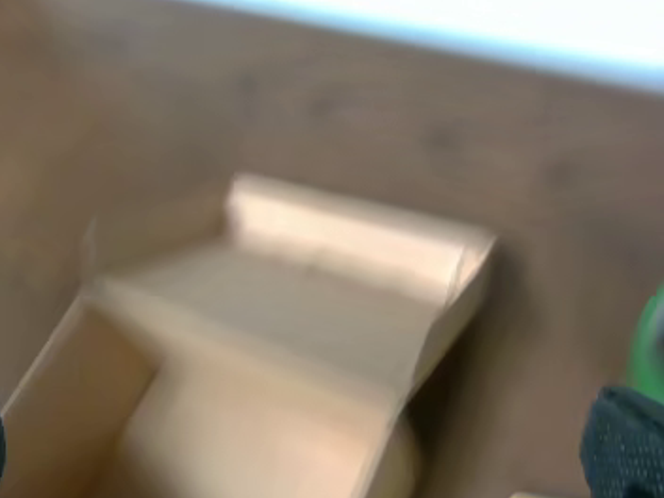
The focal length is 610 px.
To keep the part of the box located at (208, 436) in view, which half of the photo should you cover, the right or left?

Right.

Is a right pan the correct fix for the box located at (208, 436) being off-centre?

No.

